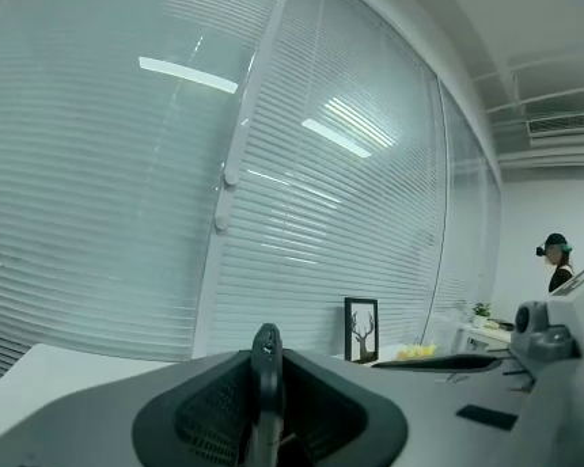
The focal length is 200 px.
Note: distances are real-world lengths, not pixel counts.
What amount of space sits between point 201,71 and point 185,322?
606 millimetres

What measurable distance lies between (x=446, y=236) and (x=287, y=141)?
1.003 meters

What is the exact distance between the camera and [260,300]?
0.491 metres

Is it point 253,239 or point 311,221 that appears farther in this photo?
point 311,221

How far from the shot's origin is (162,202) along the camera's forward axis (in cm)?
37.5

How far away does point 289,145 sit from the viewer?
0.529 meters

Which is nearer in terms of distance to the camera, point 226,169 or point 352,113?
point 226,169

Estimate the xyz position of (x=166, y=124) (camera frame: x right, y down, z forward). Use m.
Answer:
(-0.266, -0.245, 0.370)

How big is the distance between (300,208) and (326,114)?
31.5 cm

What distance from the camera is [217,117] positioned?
0.428 metres

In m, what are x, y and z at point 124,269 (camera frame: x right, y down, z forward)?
(-0.343, 0.071, 0.334)

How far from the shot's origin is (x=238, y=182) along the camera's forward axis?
460mm

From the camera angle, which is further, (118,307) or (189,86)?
(189,86)

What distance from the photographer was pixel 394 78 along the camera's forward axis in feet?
2.656

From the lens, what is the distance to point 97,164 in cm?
29.9

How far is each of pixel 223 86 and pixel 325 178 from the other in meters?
0.366

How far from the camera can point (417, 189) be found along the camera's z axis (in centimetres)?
86.2

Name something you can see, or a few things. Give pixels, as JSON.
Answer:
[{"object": "remote", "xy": [264, 420]}]
